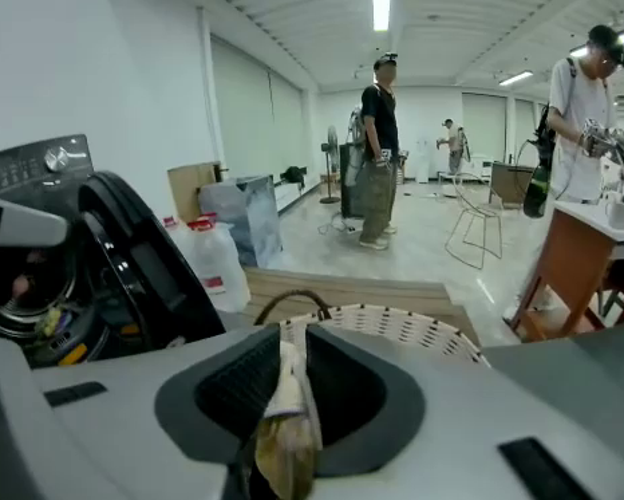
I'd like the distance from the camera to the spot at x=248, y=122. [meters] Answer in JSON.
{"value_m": 2.57}
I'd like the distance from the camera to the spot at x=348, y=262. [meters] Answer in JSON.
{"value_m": 1.91}
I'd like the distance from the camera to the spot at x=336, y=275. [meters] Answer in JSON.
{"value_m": 1.72}
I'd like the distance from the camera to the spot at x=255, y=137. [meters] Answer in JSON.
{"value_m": 2.80}
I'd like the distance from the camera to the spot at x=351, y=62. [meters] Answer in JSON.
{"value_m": 3.49}
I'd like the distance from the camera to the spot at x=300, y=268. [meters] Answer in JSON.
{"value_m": 1.85}
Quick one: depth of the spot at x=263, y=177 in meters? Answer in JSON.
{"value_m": 1.69}
